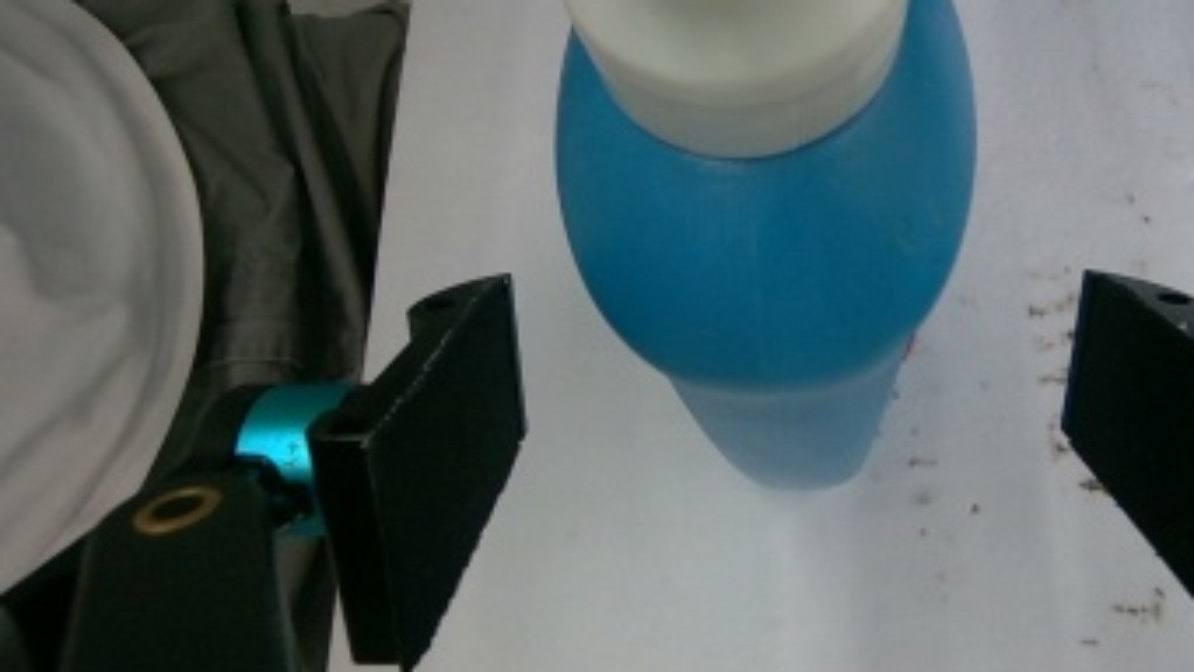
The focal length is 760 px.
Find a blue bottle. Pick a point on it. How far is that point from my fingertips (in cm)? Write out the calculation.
Where the fingertips would meet: pixel (773, 316), depth: about 11.2 cm
Blue bottle: pixel (761, 260), depth: about 8.0 cm
Ahead = object depth - fingertip depth = 8.0 - 11.2 = -3.2 cm
Right of the fingertips: about -0.4 cm
Down from the fingertips: about -0.8 cm
Total distance = sqrt(ahead^2 + right^2 + down^2) = sqrt((-3.2)^2 + (-0.4)^2 + (-0.8)^2) = 3.3 cm
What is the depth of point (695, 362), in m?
0.088
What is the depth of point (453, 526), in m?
0.082
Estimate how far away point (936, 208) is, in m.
0.084
